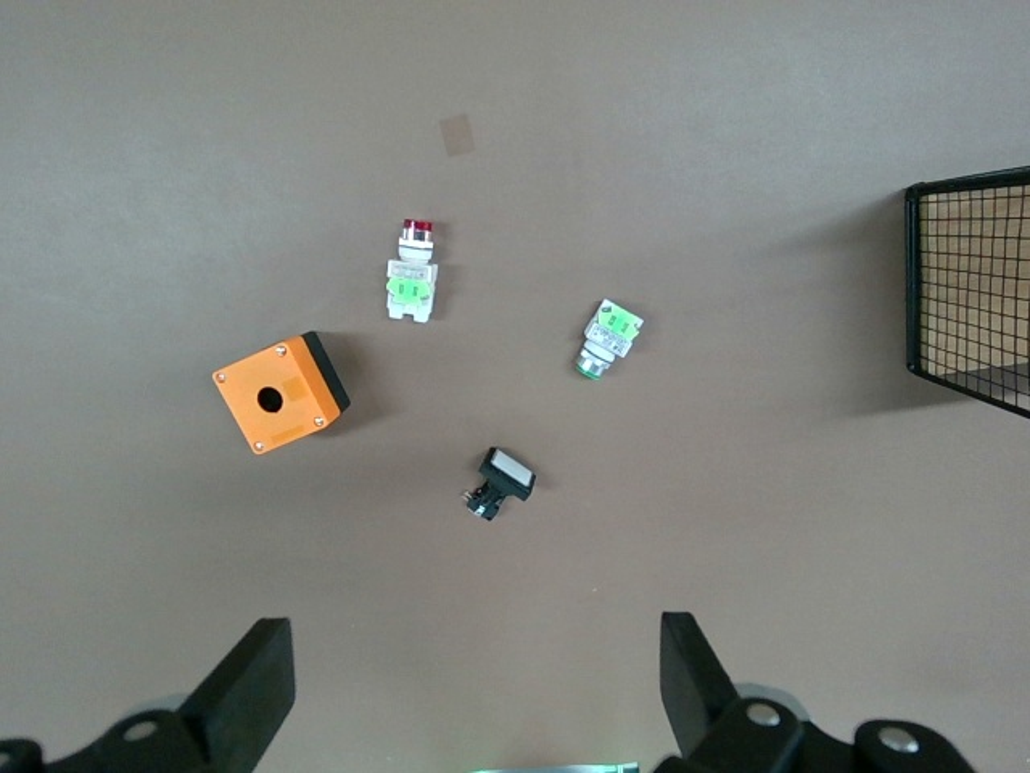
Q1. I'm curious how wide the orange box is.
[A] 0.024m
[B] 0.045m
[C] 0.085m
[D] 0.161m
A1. C

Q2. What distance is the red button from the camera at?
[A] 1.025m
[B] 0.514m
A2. B

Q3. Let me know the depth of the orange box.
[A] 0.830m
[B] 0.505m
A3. B

